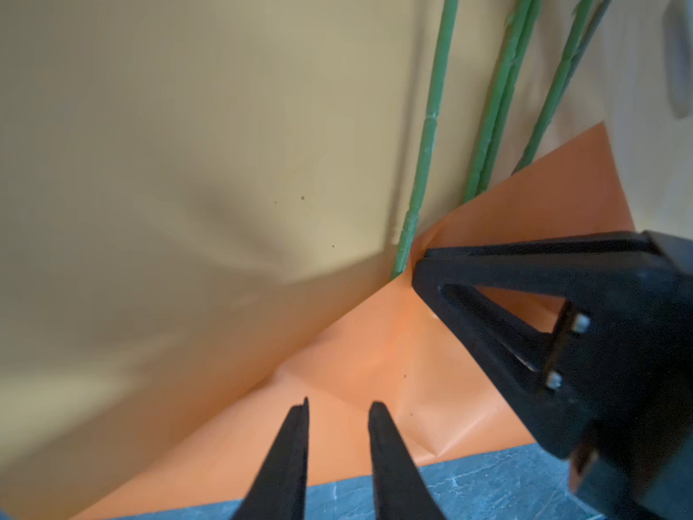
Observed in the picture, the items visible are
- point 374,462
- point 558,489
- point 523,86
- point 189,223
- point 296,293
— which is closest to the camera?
point 374,462

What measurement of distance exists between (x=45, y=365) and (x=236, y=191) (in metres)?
0.084

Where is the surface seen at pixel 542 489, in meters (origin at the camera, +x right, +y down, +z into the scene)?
(0.183, 0.201, 0.286)

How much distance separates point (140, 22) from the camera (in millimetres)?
84

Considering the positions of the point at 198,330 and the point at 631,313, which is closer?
the point at 631,313

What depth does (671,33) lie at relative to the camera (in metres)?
0.204

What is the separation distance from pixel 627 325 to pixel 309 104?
0.120 m

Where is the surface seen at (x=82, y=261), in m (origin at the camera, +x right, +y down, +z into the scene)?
(-0.086, 0.001, 0.091)

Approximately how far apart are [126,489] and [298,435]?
3.75 inches

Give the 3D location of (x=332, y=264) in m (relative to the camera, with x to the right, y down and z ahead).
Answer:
(-0.006, 0.002, 0.131)

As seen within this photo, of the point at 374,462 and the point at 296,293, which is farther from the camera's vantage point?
the point at 296,293

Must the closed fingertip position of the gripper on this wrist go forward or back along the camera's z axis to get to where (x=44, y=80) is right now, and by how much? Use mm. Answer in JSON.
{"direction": "back", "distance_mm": 17}

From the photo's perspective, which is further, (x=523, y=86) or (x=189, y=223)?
(x=523, y=86)

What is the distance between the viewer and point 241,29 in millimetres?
95

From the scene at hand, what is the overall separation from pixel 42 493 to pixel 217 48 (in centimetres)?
16.0

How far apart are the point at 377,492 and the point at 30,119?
0.134 metres

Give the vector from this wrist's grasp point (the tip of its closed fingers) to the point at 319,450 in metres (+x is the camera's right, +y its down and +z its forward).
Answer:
(-0.009, 0.043, 0.058)

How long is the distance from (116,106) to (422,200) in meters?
0.123

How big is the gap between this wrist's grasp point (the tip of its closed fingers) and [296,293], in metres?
0.051

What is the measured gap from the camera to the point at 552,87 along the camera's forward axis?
16.6 cm

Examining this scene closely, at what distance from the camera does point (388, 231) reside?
14.0 centimetres

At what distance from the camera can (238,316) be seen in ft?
0.391

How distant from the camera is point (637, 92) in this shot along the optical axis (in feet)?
0.665

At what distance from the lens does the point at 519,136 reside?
0.163 meters

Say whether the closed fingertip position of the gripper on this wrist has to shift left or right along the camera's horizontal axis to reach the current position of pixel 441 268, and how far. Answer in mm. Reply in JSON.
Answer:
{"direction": "right", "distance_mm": 47}

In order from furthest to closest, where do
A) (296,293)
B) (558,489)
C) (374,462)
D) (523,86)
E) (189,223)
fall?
1. (558,489)
2. (523,86)
3. (296,293)
4. (189,223)
5. (374,462)

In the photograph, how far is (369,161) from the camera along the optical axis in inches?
4.96
